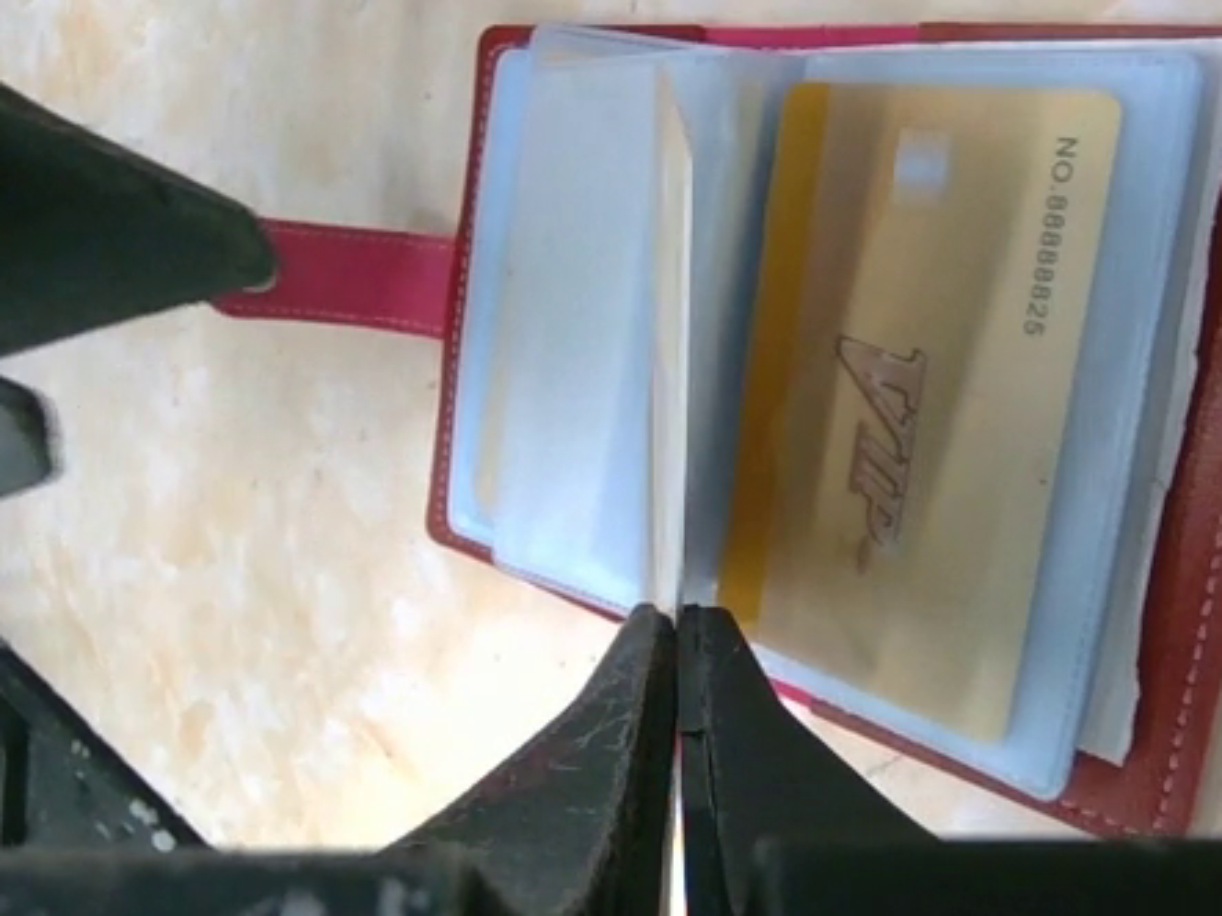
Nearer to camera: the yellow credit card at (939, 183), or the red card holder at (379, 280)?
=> the yellow credit card
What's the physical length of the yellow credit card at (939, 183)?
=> 8.5 centimeters
